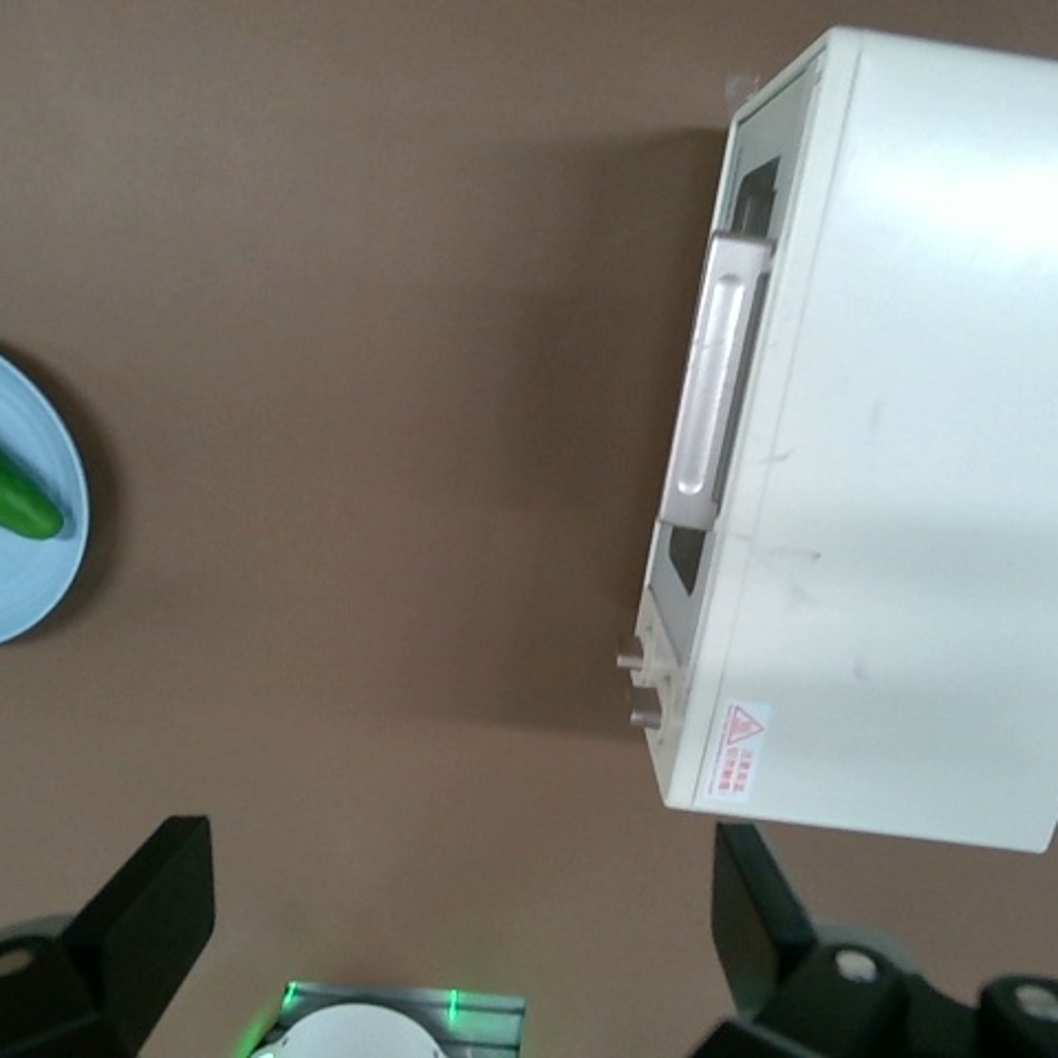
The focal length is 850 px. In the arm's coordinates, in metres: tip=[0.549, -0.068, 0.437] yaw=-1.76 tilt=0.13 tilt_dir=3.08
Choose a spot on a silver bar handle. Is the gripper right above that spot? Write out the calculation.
Silver bar handle: at (735, 265)
Spot straight below the gripper: (508, 441)
Offset right in the picture ≈ 0.104 m
Offset up in the picture ≈ 0.105 m
Picture right, in the arm's axes = (cos(yaw), sin(yaw)) = (cos(-1.76), sin(-1.76)) = (-0.188, -0.982)
Picture up, in the arm's axes = (-sin(yaw), cos(yaw)) = (0.982, -0.188)
Move = offset right × picture right + offset up × picture up = 0.104 × (-0.188, -0.982) + 0.105 × (0.982, -0.188) = (0.084, -0.122) m
Goal = tip + move = (0.549, -0.068) + (0.084, -0.122) = (0.633, -0.190) m
Length of the move = √(0.084² + (-0.122)²) = 0.148 m
Lined up (within 0.02 m)? 0.148 ≥ 0.02, so no
